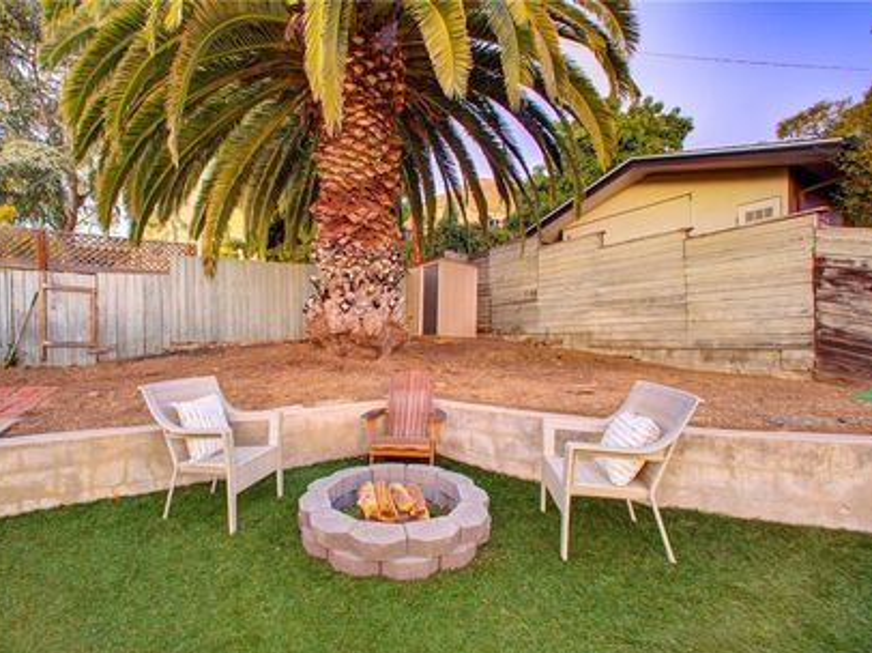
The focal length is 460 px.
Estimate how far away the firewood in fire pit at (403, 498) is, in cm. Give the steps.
Endpoints: (398, 482), (408, 514)
Real size ≈ 24.7 cm
Size in pixels = √((408 − 398)² + (514 − 482)²) = 34 px
Depth = focal length × real size ÷ size in pixels = 460 × 24.7 ÷ 34 = 334.2 cm
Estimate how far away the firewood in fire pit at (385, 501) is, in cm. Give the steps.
Endpoints: (382, 480), (389, 522)
Real size ≈ 29.4 cm
Size in pixels = √((389 − 382)² + (522 − 480)²) = 43 px
Depth = focal length × real size ÷ size in pixels = 460 × 29.4 ÷ 43 = 314.5 cm
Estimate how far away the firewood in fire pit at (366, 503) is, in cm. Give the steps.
Endpoints: (364, 481), (371, 520)
Real size ≈ 27.9 cm
Size in pixels = √((371 − 364)² + (520 − 481)²) = 40 px
Depth = focal length × real size ÷ size in pixels = 460 × 27.9 ÷ 40 = 320.9 cm
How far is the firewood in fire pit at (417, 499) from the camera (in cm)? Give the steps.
Endpoints: (414, 483), (420, 519)
Real size ≈ 26.0 cm
Size in pixels = √((420 − 414)² + (519 − 483)²) = 36 px
Depth = focal length × real size ÷ size in pixels = 460 × 26.0 ÷ 36 = 332.2 cm
